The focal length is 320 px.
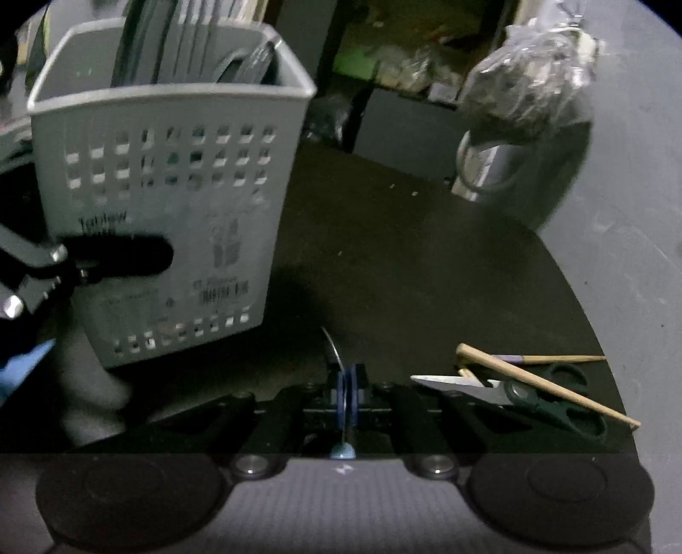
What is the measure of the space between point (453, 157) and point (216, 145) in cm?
116.2

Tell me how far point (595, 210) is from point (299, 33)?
1867 millimetres

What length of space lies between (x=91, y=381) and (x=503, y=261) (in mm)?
439

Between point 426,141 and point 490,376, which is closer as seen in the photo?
point 490,376

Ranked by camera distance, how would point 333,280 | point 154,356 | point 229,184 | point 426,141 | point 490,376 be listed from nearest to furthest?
point 229,184
point 154,356
point 490,376
point 333,280
point 426,141

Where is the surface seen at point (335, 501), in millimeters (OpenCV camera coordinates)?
(-2, 33, 43)

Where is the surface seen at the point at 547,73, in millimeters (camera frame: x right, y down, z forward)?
(331, -366, 339)

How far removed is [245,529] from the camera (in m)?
0.035

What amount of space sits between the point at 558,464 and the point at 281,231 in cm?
28.3

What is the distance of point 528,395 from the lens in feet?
0.594

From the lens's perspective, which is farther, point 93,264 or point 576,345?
point 576,345

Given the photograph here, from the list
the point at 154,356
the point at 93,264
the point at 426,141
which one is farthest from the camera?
the point at 426,141

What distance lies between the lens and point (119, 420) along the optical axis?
0.395ft

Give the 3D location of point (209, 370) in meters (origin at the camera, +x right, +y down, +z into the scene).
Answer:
(-0.077, 0.042, 0.162)

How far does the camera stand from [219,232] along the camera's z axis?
13.1cm

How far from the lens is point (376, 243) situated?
32.0 cm

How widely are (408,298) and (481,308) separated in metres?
0.080

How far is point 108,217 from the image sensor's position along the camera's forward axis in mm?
92

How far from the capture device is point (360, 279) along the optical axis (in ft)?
0.868

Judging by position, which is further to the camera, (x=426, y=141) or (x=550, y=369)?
(x=426, y=141)

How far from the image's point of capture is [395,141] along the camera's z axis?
1.066 meters

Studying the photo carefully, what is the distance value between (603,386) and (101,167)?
41.6 centimetres

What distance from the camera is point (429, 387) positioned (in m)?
0.187
